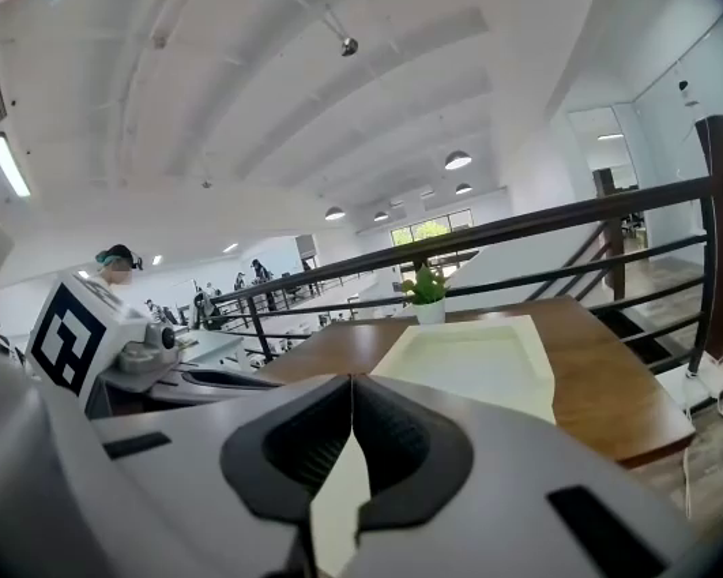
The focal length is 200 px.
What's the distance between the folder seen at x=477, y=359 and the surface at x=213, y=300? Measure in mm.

2380 mm

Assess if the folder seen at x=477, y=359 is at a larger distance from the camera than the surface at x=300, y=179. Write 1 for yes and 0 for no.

0

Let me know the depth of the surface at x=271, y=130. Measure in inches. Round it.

It's roughly 111 in from the lens.

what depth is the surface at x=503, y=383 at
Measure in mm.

Roughly 322 mm from the viewpoint.

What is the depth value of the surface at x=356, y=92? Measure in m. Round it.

The surface at x=356, y=92 sits about 2.46 m away.

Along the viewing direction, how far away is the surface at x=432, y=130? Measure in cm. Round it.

Its depth is about 366 cm.

